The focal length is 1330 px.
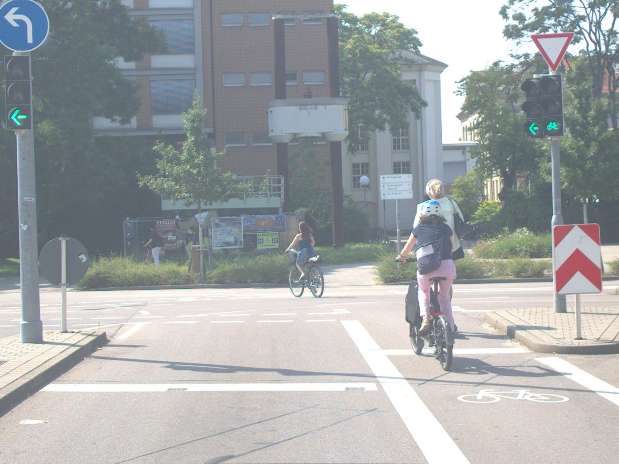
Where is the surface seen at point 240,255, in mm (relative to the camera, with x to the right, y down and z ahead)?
(-2686, 922, 51810)

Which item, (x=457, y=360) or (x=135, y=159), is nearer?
(x=457, y=360)

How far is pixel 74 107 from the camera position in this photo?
54.6 m

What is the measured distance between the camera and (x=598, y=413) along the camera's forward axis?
10.2 metres

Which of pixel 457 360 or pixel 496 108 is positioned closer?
pixel 457 360

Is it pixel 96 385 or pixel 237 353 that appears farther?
pixel 237 353

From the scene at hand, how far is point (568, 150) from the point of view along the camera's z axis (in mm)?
39773

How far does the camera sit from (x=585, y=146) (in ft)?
131

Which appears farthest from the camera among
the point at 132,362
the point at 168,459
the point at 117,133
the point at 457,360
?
the point at 117,133

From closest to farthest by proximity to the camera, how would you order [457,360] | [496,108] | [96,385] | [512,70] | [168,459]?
[168,459]
[96,385]
[457,360]
[512,70]
[496,108]

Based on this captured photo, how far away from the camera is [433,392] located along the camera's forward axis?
11237mm

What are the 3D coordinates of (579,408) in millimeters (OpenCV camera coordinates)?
(2107, 1373, 10374)

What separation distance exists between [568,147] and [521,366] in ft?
89.6

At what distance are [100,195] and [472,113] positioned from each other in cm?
3186

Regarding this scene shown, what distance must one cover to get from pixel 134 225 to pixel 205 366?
47.7 meters

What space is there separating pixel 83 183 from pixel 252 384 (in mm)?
42903

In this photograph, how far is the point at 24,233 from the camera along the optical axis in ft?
214

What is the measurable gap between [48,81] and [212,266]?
634 inches

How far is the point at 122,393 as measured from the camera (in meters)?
11.3

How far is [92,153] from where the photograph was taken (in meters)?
55.0

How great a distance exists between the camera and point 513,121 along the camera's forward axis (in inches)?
3027

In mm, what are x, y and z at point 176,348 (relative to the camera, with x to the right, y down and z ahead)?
(-1531, 1345, 15317)

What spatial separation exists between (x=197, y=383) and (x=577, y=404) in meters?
3.43
